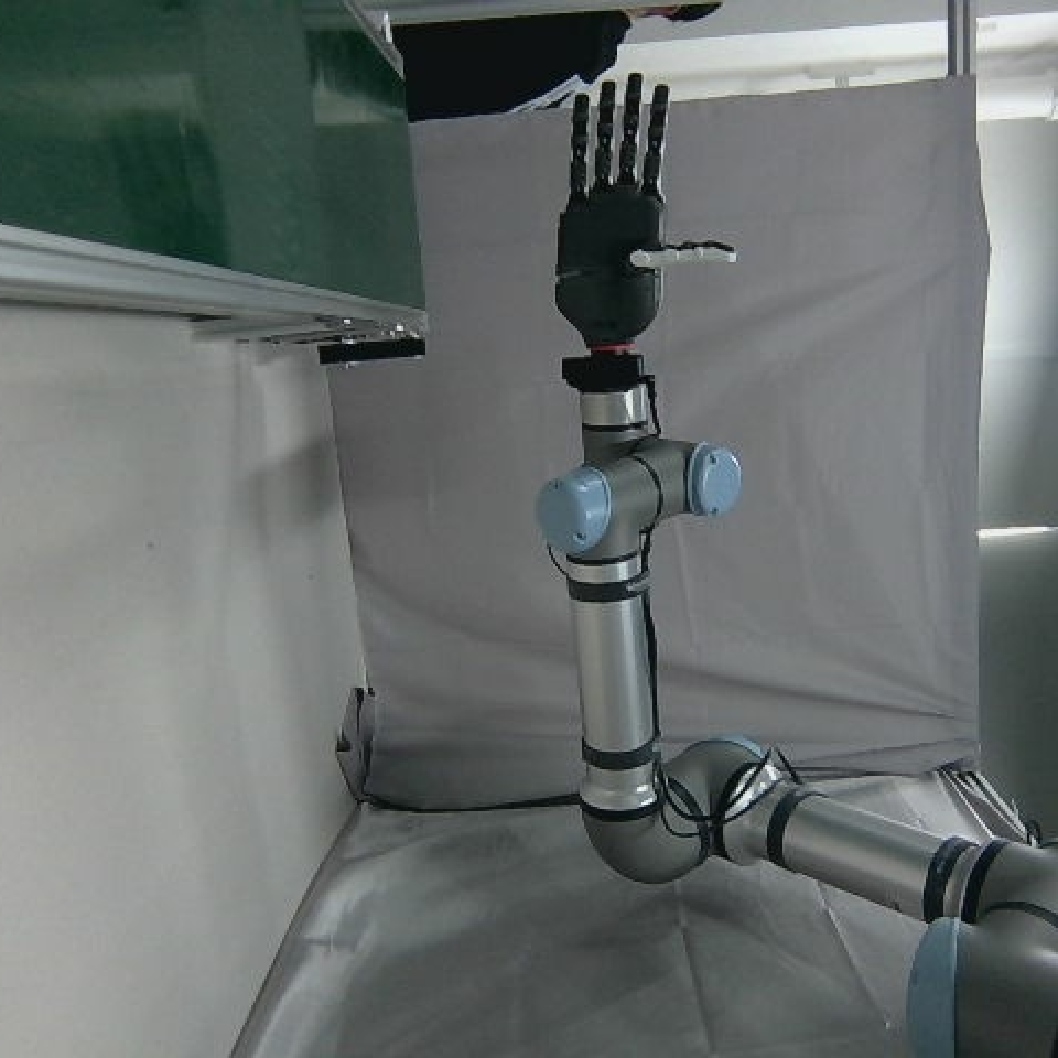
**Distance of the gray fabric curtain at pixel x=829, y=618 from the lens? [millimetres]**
I'd say 1531 mm.

